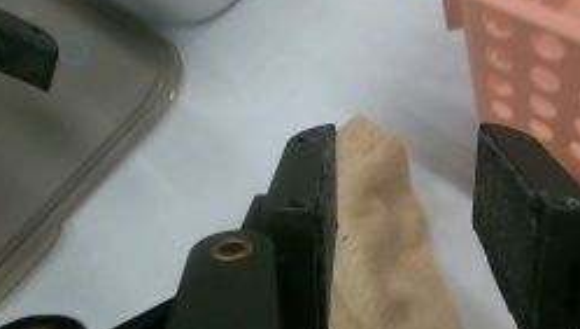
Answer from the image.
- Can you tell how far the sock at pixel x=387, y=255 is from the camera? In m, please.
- The depth is 0.17 meters.
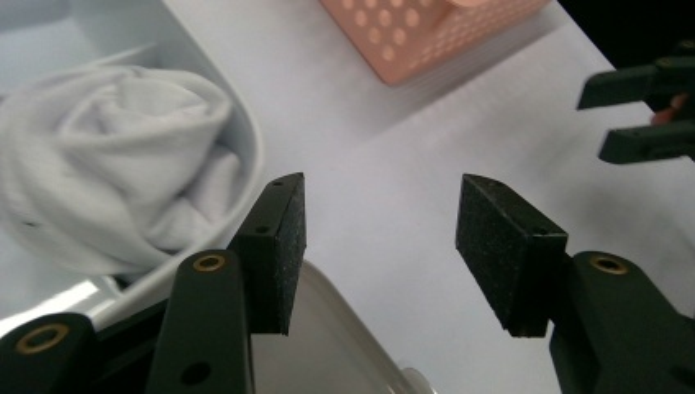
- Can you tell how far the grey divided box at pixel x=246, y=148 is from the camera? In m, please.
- The depth is 0.12 meters.
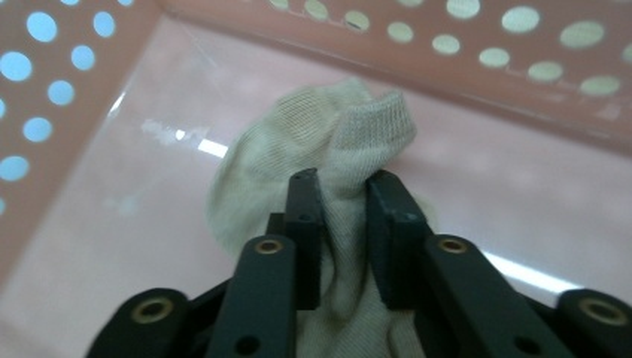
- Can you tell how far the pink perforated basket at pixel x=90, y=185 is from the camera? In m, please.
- The depth is 0.13 meters.
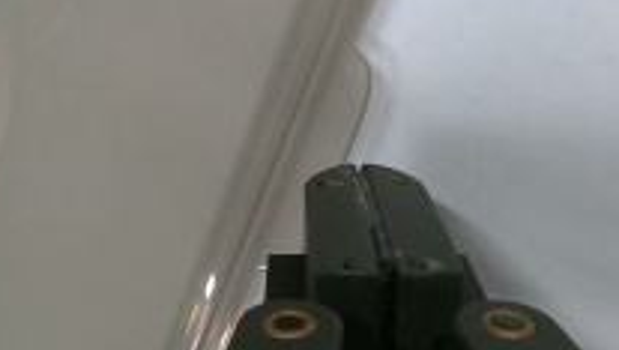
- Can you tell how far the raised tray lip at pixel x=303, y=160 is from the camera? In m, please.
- The depth is 0.12 meters.
